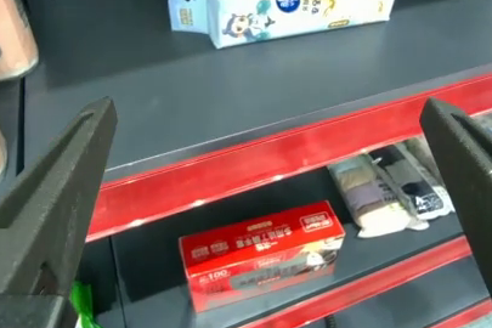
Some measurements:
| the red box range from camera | 57 centimetres |
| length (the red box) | 24 centimetres |
